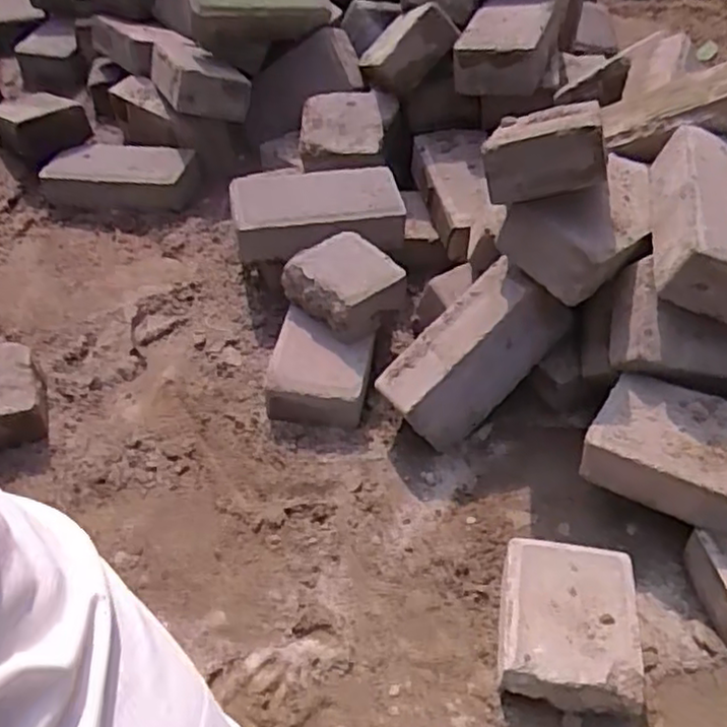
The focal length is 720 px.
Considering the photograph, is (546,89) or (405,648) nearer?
(405,648)

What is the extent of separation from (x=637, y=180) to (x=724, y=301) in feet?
0.63

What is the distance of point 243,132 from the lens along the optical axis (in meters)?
1.09

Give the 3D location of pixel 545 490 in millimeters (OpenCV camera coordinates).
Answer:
(188, 132, 743)

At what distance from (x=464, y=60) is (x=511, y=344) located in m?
0.40

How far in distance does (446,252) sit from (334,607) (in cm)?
47.0

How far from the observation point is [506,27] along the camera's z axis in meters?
0.92

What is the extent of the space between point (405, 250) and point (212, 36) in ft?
1.47

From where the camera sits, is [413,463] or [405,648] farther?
[413,463]

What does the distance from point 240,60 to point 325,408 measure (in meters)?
0.63

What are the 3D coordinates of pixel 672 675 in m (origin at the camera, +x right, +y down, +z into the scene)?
(0.261, 0.264, 0.605)

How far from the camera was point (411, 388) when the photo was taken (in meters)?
0.72

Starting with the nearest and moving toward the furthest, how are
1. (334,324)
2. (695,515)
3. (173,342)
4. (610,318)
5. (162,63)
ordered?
(695,515)
(610,318)
(334,324)
(173,342)
(162,63)

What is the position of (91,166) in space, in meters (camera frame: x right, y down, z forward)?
(-0.387, -0.281, 1.035)

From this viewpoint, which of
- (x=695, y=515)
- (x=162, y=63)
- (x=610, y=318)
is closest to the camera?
(x=695, y=515)

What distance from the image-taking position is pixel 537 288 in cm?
70.7

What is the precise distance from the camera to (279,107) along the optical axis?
3.528ft

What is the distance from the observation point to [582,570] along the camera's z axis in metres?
0.61

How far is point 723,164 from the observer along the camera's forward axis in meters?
0.67

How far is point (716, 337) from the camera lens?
2.146ft

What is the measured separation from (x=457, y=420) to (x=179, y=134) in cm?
64.1

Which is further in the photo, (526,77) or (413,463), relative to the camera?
(526,77)

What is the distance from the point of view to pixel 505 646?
22.34 inches
